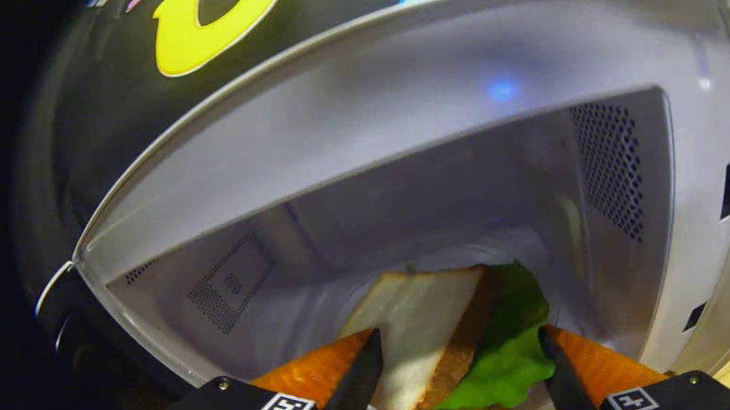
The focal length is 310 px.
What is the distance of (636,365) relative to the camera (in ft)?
0.202

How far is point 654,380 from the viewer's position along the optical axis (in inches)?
1.90

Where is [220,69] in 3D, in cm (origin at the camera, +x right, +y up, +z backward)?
(-24.4, 23.1, -38.9)

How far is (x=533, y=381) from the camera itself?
97 millimetres

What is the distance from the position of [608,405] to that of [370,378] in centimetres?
10.1

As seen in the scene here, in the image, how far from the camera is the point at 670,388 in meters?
0.036

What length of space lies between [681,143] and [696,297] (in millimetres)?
91

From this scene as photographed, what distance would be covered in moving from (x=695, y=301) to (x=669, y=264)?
0.047m

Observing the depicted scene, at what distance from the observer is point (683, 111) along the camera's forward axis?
1.60 inches

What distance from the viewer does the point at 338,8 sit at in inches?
13.51

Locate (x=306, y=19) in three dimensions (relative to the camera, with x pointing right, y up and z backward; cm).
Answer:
(-10.9, 29.9, -35.4)

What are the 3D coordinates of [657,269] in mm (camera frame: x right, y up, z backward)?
(108, -29, -70)

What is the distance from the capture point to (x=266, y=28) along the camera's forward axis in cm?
36.2

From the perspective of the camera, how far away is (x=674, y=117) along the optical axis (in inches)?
1.69

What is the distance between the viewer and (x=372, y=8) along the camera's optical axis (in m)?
0.336

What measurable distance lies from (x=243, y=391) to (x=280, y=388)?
0.018 meters
